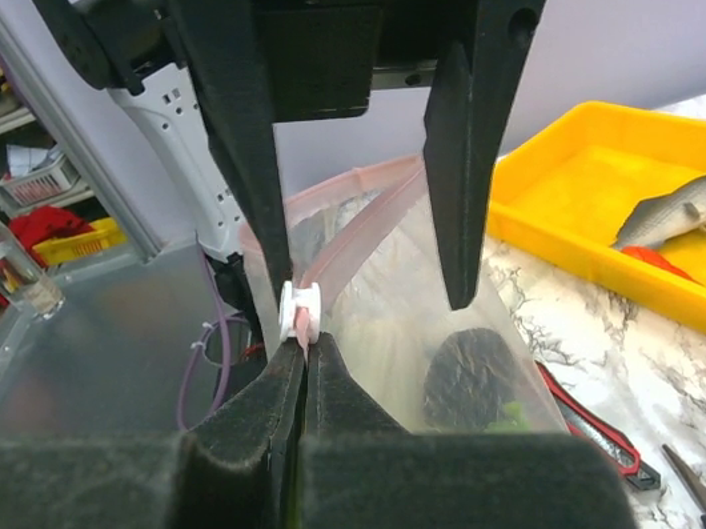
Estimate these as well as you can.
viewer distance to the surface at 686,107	74.6 cm
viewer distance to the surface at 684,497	38.5 cm
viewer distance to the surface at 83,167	78.8 cm
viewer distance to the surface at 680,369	46.1 cm
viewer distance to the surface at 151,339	72.0 cm
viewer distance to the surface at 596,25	74.3 cm
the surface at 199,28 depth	12.3 cm
